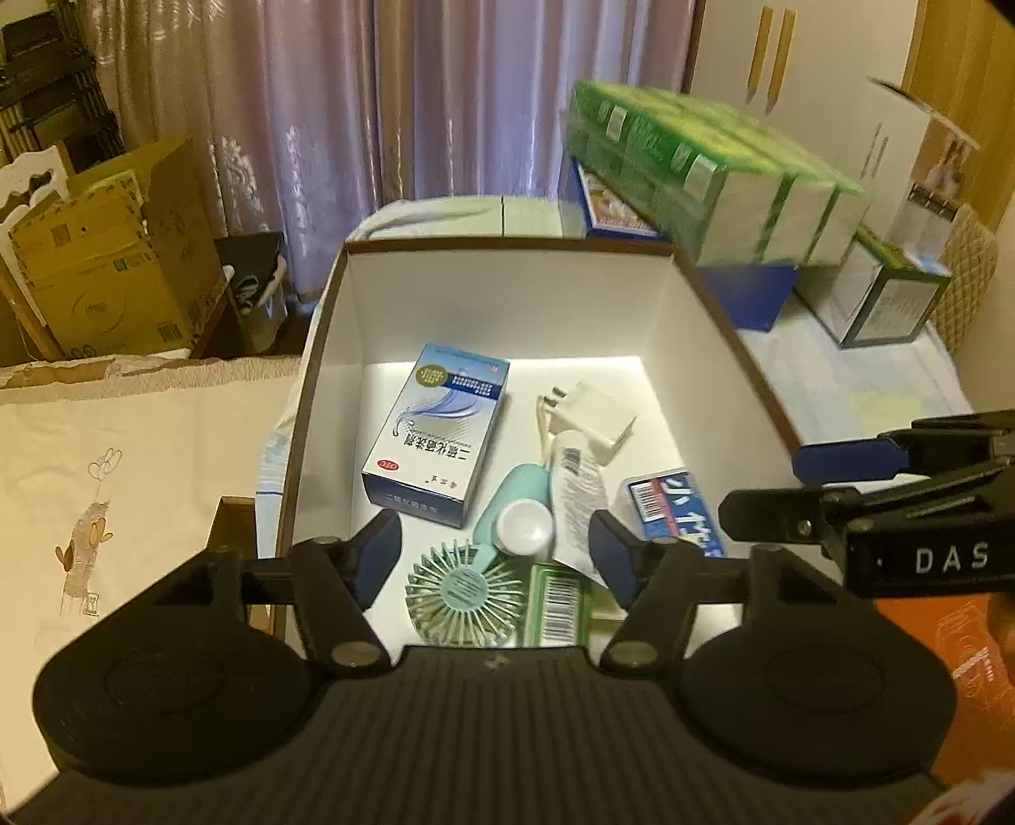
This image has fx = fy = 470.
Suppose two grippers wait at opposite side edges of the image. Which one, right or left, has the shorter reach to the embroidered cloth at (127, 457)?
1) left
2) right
1)
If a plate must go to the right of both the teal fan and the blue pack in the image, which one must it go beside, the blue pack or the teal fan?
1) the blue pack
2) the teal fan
1)
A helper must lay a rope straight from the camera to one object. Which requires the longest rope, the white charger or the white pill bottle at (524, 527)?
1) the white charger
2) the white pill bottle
1)
